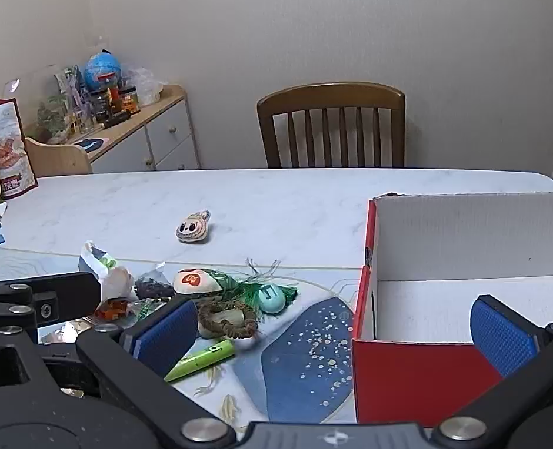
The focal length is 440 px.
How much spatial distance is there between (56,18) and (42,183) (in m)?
0.667

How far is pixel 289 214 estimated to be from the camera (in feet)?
2.235

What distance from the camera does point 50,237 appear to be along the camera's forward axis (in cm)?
73.4

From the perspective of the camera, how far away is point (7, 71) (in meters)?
1.078

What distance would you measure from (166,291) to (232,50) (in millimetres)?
1107

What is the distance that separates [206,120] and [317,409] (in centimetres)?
132.6

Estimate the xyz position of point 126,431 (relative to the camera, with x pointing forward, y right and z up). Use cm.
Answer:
(5.7, -2.3, -3.0)

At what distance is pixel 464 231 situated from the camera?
1.469 feet

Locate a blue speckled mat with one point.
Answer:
[304, 368]

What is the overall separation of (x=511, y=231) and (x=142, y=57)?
1424 millimetres

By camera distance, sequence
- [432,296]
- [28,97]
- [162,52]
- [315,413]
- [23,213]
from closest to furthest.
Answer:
[315,413] → [432,296] → [23,213] → [28,97] → [162,52]

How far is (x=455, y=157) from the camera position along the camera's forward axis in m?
1.401

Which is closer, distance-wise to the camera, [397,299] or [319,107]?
[397,299]

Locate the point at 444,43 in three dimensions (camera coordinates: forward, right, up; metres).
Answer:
(1.221, 0.516, 0.566)

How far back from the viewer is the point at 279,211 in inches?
27.41

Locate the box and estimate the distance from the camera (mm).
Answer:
(516, 274), 456 mm

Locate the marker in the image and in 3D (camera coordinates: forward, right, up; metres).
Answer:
[201, 359], at (0.423, -0.077, -0.134)

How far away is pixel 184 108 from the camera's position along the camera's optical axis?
1.502 m

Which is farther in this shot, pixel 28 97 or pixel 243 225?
pixel 28 97

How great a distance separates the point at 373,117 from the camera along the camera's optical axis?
51.74 inches
